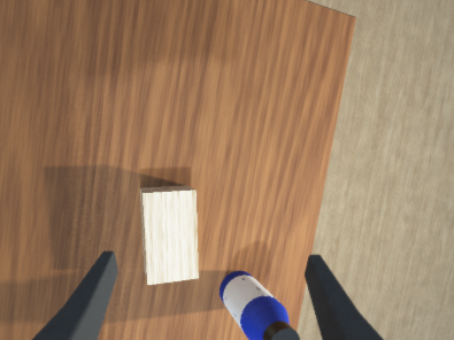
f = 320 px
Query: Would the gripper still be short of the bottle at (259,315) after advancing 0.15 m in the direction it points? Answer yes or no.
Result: no
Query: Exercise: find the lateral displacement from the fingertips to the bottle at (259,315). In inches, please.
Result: That's 1.8 in to the right.
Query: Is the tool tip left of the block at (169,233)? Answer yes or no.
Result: no
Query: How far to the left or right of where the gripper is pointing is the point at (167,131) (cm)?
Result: Estimate: 5.0 cm to the left.
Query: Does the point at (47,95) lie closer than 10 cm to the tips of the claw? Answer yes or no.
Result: no
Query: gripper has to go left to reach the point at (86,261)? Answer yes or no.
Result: yes
